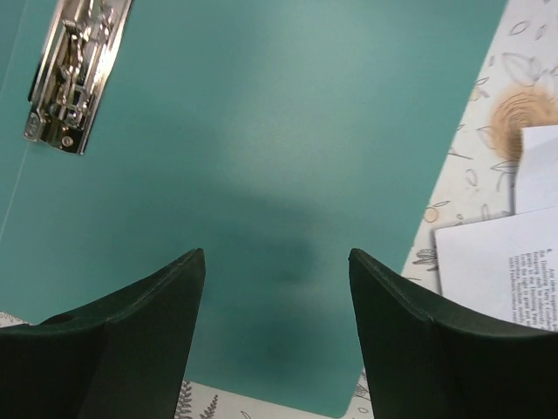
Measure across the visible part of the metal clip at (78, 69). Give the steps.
Physical size ≈ 3.6 cm
Edges: (41, 57), (106, 78)
Size in pixels = √((106 − 41)² + (78 − 57)²) = 68 px
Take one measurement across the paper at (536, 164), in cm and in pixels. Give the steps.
Physical size ≈ 4.9 cm
Edges: (536, 127), (536, 209)
Size in pixels = 209 − 127 = 82 px
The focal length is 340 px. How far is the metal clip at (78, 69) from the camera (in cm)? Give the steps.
Depth = focal length × physical size ÷ size in pixels = 340 × 3.6 ÷ 68 = 18.0 cm
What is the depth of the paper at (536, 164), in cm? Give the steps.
Depth = focal length × physical size ÷ size in pixels = 340 × 4.9 ÷ 82 = 20.3 cm
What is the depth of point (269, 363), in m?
0.211
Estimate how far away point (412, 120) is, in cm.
20.0
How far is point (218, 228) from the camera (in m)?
0.202
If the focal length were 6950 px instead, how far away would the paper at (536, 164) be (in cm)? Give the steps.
Depth = focal length × physical size ÷ size in pixels = 6950 × 4.9 ÷ 82 = 415.3 cm
